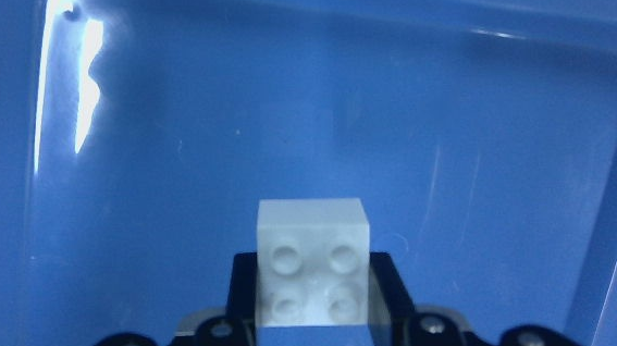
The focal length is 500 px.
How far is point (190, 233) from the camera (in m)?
0.238
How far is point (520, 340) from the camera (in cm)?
10.5
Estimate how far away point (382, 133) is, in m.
0.231
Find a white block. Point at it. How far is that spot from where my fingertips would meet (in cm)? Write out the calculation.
Where the fingertips would meet: pixel (310, 284), depth ≈ 16.0 cm
White block: pixel (313, 242), depth ≈ 14.1 cm
Forward = object depth - fingertip depth = 14.1 - 16.0 = -1.9 cm
Right of the fingertips ≈ -0.1 cm
Down from the fingertips ≈ -1.9 cm
Total distance = sqrt(forward^2 + right^2 + down^2) = sqrt((-1.9)^2 + (-0.1)^2 + (-1.9)^2) = 2.7 cm
